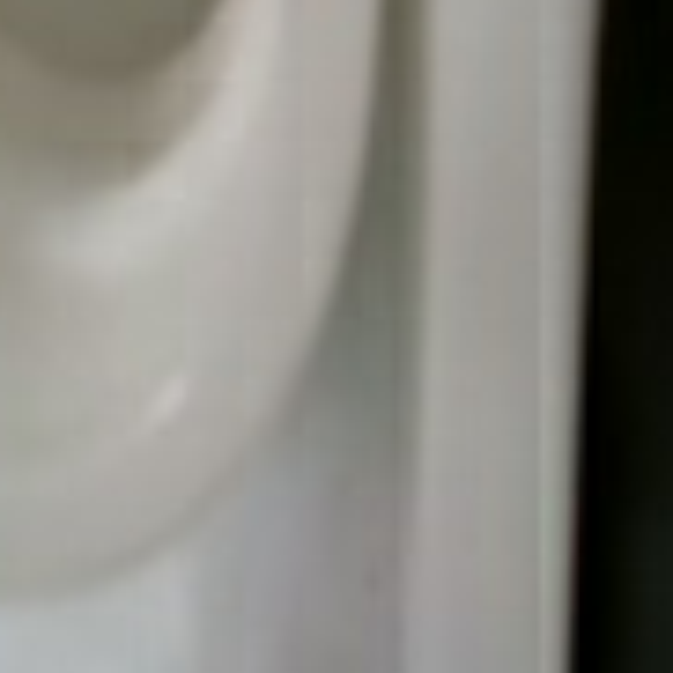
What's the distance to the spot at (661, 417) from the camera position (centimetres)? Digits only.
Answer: 8.5
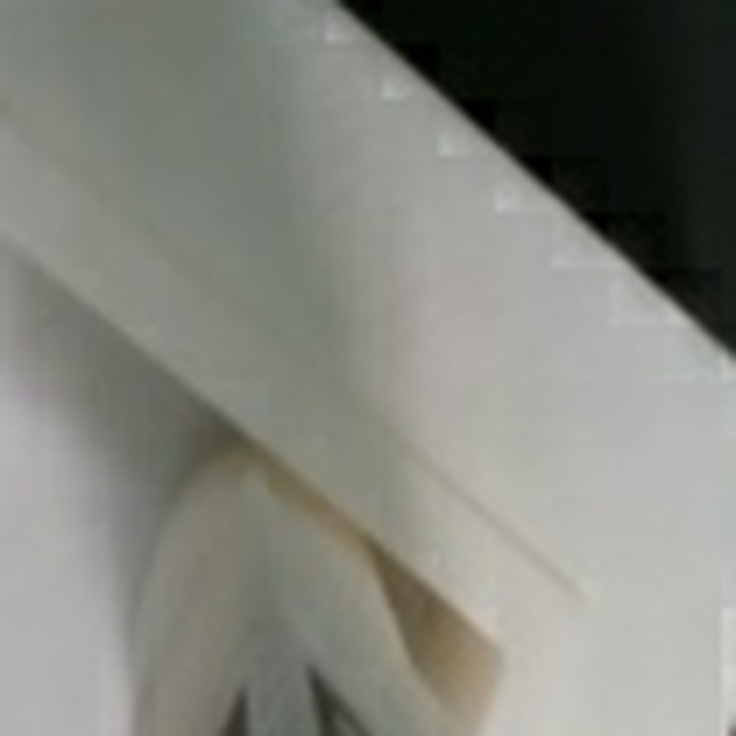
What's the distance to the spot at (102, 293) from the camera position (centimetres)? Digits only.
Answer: 11.2
